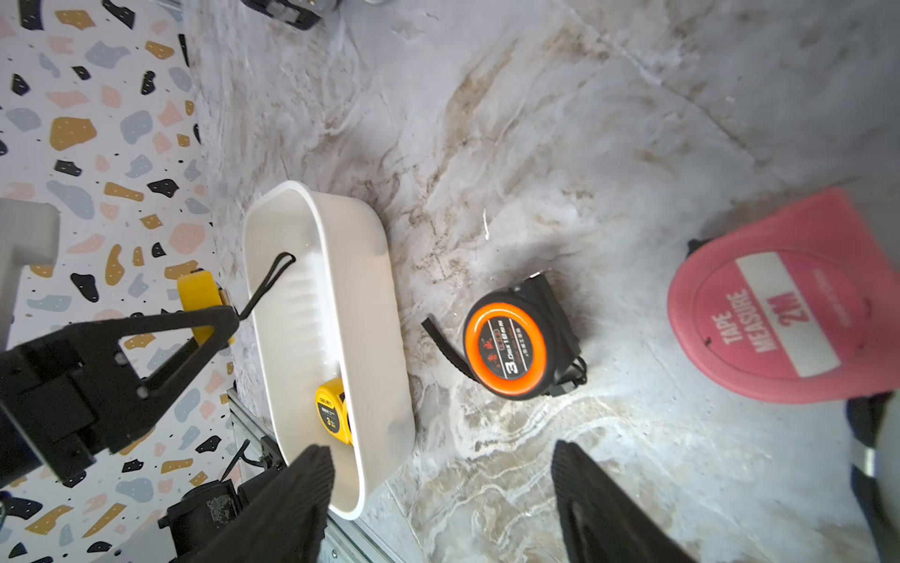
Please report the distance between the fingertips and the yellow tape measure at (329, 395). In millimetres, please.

246

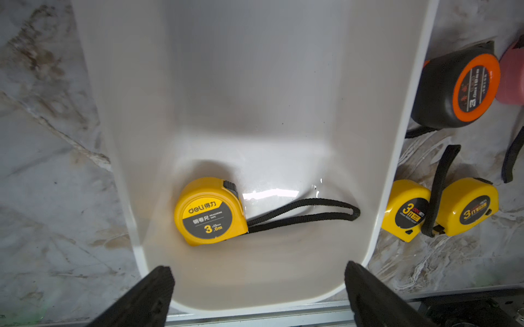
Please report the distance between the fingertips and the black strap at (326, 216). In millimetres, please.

92

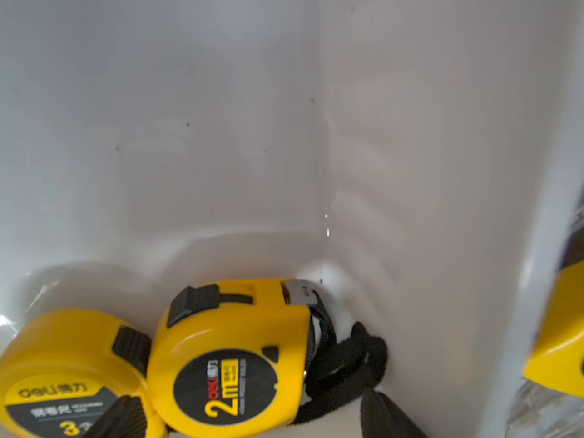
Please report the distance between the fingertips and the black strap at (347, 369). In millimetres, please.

34

